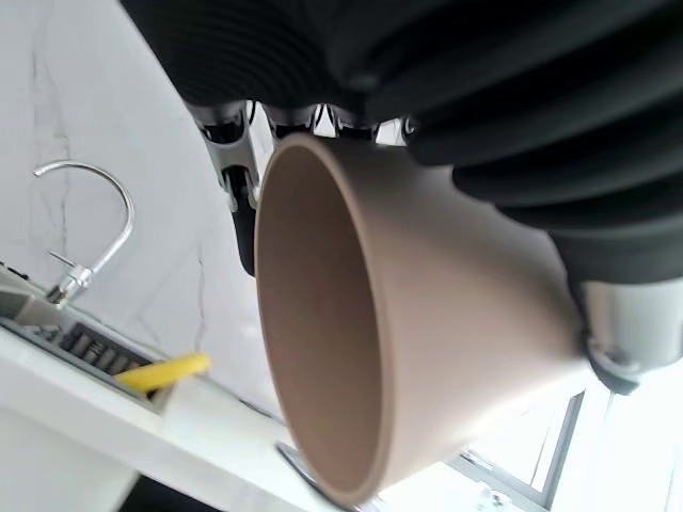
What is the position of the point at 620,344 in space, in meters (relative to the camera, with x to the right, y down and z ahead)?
(0.060, 0.015, 0.073)

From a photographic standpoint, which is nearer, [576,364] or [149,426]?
[576,364]

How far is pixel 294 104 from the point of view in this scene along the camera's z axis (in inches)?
2.91

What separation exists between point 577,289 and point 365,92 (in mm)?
60

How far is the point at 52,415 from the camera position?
1.111 feet

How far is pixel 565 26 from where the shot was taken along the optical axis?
0.129 ft

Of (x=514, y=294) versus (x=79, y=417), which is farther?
(x=79, y=417)

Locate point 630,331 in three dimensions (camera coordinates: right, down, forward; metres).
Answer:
(0.059, 0.012, 0.070)

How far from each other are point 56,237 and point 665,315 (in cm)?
107.7

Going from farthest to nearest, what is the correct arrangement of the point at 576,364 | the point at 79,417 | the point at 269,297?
the point at 79,417 → the point at 269,297 → the point at 576,364

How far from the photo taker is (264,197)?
0.120 metres

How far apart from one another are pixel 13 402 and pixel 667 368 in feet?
1.611

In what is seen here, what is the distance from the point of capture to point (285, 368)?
5.57 inches

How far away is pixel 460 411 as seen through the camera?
70 millimetres

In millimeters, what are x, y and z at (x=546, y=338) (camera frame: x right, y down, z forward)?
(47, 15, 79)

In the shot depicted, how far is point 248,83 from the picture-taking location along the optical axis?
6.8 cm

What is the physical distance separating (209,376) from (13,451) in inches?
22.26

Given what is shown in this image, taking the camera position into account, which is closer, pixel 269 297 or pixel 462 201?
pixel 462 201

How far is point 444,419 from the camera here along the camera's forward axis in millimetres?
69

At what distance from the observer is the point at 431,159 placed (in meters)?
0.062

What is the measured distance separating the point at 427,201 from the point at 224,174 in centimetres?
8.0

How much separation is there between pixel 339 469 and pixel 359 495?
0.021 m

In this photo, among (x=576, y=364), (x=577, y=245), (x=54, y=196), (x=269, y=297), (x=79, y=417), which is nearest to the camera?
(x=577, y=245)
